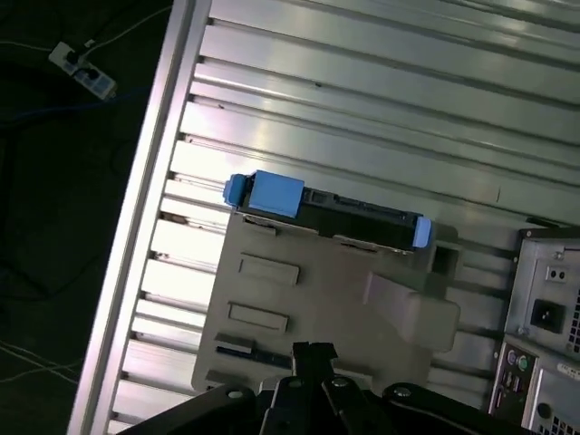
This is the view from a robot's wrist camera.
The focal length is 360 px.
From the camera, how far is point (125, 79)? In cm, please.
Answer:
118 centimetres
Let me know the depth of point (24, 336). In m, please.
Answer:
1.17 metres
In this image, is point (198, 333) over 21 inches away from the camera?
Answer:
no
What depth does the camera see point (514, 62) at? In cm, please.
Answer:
36 centimetres
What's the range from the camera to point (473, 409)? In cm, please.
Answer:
10 centimetres
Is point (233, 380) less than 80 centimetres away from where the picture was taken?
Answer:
yes
